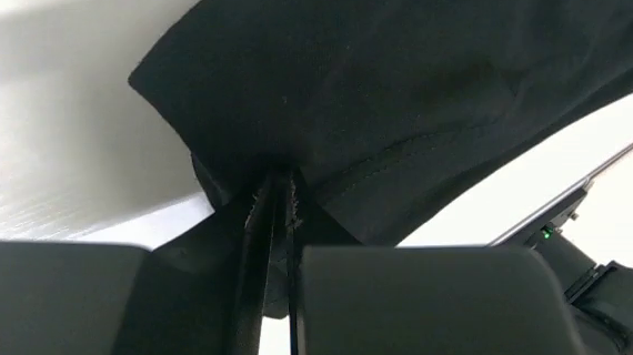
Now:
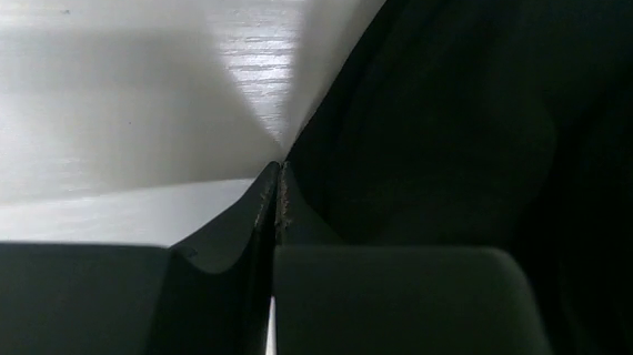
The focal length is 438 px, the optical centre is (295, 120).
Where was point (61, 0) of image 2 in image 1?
out of view
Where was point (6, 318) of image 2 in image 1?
on the gripper
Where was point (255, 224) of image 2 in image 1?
on the gripper
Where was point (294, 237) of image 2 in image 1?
on the gripper
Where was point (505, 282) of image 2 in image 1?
on the gripper
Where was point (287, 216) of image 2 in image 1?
on the gripper
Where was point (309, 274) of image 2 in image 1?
on the gripper
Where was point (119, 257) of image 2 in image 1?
on the gripper
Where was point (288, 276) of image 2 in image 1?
on the gripper
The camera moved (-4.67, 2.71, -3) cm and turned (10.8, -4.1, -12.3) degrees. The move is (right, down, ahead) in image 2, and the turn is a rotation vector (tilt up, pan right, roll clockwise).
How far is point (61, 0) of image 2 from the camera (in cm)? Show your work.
Same point in image 1: out of view, so can't triangulate
Estimated depth ~ 9.9 cm
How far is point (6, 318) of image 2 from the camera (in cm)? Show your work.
Same point in image 1: it moves with the camera, so can't triangulate
Estimated depth ~ 3.1 cm
